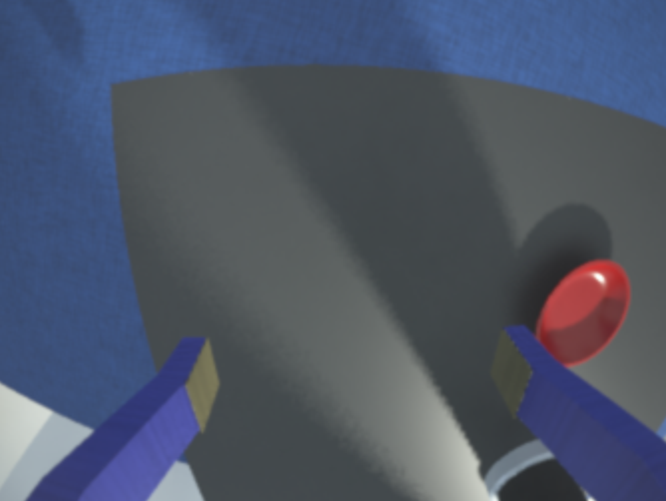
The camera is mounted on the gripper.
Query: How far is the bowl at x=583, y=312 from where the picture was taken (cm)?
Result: ~21.2 centimetres
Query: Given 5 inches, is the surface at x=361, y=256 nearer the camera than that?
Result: No
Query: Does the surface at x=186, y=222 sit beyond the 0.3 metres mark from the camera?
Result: No
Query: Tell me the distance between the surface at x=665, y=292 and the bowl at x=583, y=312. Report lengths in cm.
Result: ~9.9 centimetres
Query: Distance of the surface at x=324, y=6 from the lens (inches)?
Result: ~6.1 inches
